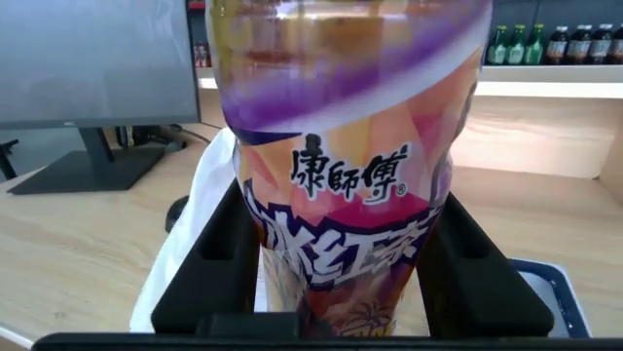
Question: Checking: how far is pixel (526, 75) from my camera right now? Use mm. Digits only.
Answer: 461

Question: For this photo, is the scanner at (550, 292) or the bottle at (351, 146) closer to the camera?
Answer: bottle

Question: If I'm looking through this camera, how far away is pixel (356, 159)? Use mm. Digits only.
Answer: 68

